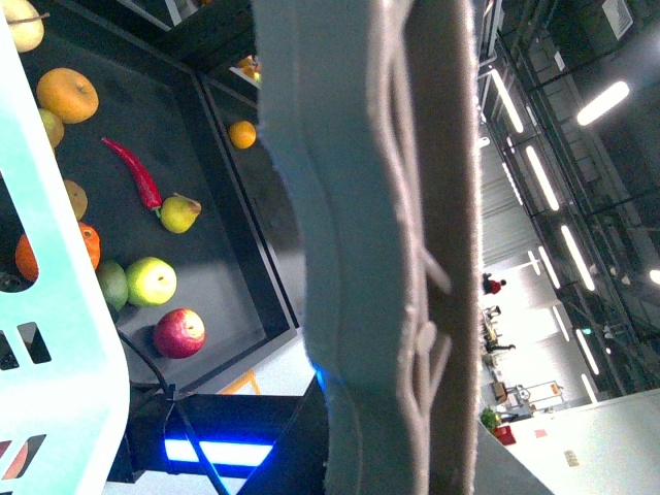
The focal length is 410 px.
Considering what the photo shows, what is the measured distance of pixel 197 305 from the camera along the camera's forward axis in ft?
2.587

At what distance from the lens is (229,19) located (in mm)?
942

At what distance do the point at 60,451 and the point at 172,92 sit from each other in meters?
0.972

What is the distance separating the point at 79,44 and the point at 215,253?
0.467 metres

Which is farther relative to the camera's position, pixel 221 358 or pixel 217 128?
pixel 217 128

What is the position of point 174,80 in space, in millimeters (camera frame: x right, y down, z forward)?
(-375, -414, 991)

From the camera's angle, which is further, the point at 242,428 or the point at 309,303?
the point at 242,428

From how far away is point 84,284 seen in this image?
20.8cm

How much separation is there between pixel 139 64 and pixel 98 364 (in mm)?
865

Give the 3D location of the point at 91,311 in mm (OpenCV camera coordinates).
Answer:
(-123, 31, 211)

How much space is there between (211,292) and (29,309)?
636mm

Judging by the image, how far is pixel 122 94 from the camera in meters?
0.827

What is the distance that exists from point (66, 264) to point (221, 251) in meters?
0.733

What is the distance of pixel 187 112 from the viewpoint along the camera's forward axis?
100.6 centimetres

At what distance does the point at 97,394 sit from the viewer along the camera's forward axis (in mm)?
217

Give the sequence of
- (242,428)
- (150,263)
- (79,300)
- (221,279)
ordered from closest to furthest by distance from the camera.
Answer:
(79,300) < (242,428) < (150,263) < (221,279)

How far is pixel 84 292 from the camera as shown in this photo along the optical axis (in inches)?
8.21

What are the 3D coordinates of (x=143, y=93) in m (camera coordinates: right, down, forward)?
(-0.407, -0.347, 0.894)

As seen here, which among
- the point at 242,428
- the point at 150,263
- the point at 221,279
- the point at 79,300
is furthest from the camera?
the point at 221,279

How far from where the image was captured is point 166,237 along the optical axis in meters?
0.784

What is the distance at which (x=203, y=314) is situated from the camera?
2.606 feet

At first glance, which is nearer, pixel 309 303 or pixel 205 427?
pixel 309 303

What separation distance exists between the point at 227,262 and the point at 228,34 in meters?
0.553
